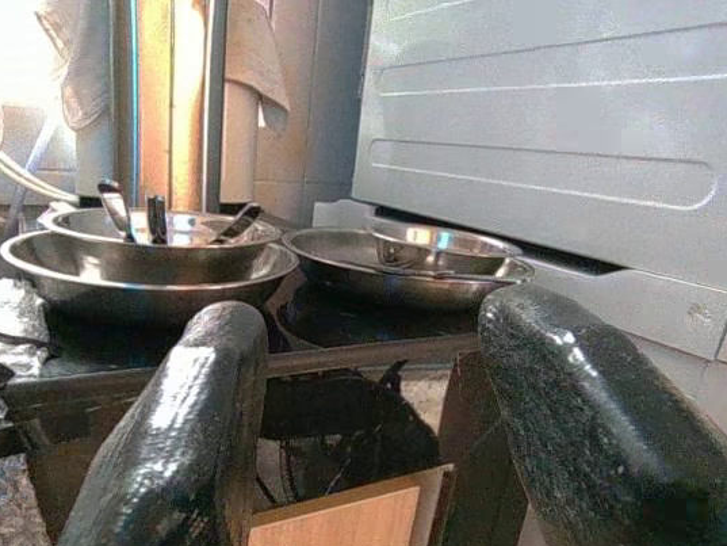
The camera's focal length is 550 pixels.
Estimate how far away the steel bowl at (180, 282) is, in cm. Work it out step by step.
True size ≈ 13.8 cm
Opposite edges: (22, 274), (276, 288)
Apparent size = sqrt((276 - 22)^2 + (288 - 274)^2) = 254 px
Depth = focal length * true size / apparent size = 550 * 13.8 / 254 = 29.9 cm
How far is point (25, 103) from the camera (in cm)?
65.0
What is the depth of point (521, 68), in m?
0.48
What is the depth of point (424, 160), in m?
0.59
